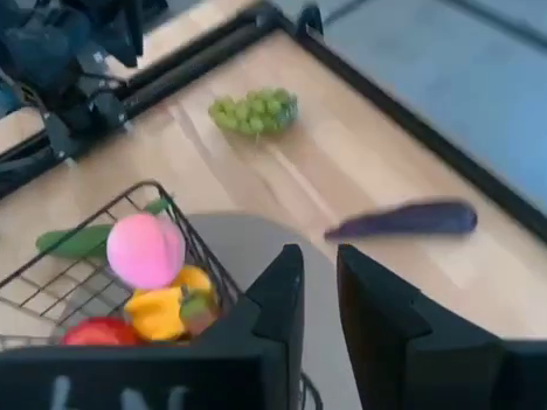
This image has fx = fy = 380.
<question>Along the camera axes (x right, y down, z forward), how far is the eggplant from the camera in each direction? Give signed values in mm.</question>
<answer>[138, 24, 416]</answer>
